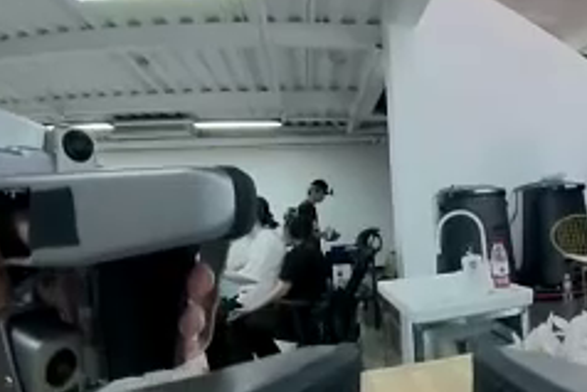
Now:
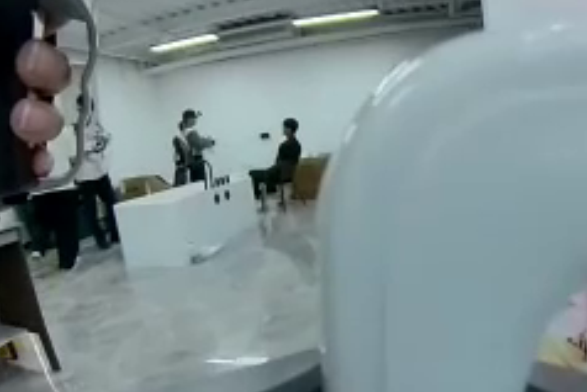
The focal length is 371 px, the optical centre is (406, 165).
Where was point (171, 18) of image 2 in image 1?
[68, 100]
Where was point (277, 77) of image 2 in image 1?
hidden
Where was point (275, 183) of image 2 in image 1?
hidden
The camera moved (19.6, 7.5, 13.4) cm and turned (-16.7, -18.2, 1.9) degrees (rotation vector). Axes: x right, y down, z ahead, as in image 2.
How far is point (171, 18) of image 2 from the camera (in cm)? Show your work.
Match in image 1: (68, 100)
Lens distortion: too large to triangulate
Estimated depth ≈ 455.0 cm
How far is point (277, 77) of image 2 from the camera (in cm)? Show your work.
Match in image 1: hidden, so can't triangulate
Estimated depth ≈ 513.4 cm
